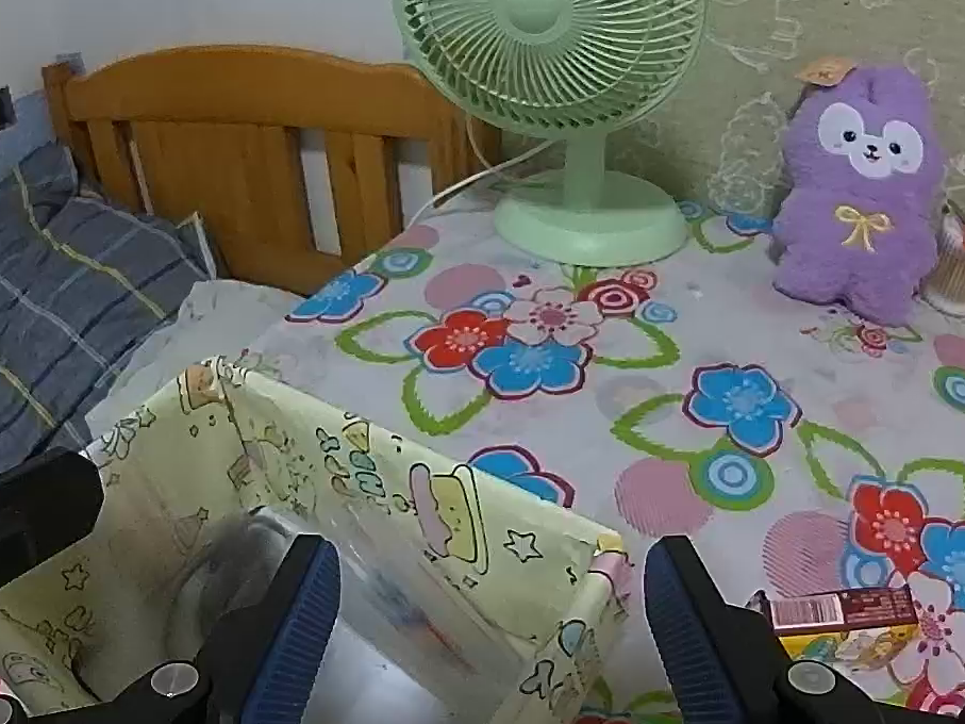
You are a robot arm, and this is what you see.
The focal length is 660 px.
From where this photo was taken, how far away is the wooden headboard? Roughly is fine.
around 85 cm
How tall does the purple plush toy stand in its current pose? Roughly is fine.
around 17 cm
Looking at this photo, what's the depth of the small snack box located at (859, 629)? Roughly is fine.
around 21 cm
